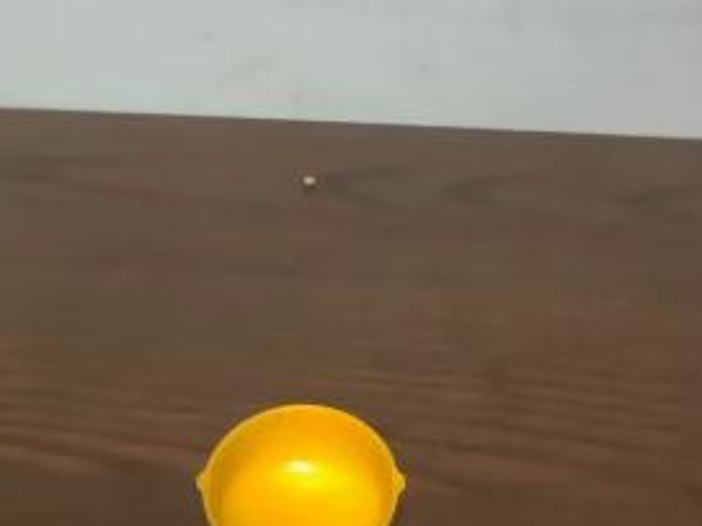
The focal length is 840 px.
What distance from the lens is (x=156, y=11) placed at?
1.894ft

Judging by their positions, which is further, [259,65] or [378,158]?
[259,65]

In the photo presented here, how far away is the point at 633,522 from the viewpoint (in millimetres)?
303

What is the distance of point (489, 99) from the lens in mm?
602

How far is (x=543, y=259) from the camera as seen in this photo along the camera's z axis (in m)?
0.457

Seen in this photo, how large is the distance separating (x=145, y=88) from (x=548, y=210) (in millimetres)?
302

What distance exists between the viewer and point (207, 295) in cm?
41.8

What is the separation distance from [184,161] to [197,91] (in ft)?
0.286

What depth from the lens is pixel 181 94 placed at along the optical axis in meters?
0.609

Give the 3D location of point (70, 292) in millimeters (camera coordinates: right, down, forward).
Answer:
(-138, 15, 414)

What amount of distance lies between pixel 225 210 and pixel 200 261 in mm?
56

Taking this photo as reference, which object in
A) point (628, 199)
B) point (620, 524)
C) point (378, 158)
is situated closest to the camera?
point (620, 524)

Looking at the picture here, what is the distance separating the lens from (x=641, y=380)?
0.372 metres

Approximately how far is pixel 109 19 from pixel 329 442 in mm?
400

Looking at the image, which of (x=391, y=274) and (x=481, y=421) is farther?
(x=391, y=274)

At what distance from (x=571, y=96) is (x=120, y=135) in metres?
0.319

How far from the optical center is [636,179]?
21.29 inches

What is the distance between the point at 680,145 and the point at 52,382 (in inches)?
17.72

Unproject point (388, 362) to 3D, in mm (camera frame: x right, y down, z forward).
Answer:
(17, 44, 377)

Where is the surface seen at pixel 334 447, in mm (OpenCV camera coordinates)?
(-6, 66, 299)

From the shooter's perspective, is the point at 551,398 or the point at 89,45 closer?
the point at 551,398

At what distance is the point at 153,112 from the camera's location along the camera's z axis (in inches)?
24.19

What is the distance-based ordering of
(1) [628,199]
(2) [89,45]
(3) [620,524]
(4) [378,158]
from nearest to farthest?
(3) [620,524] → (1) [628,199] → (4) [378,158] → (2) [89,45]
